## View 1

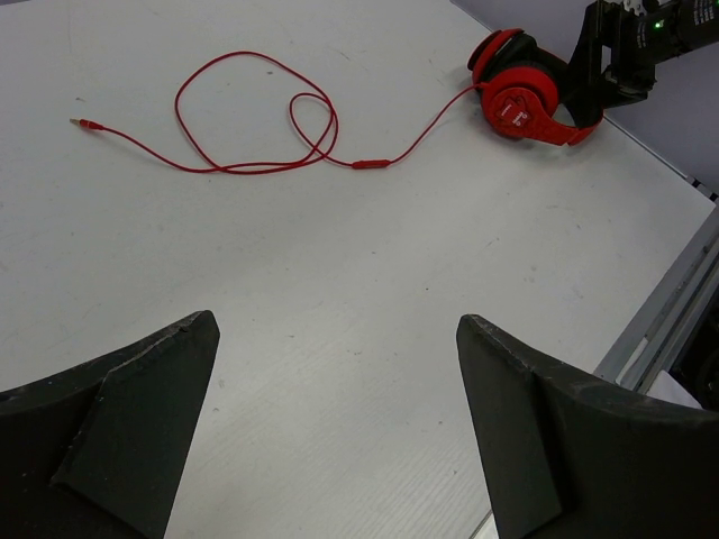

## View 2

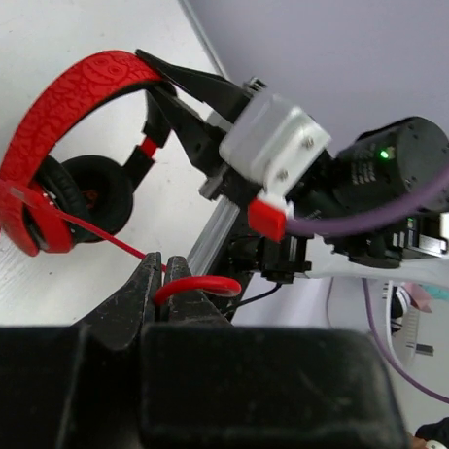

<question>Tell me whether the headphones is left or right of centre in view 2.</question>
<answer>Left</answer>
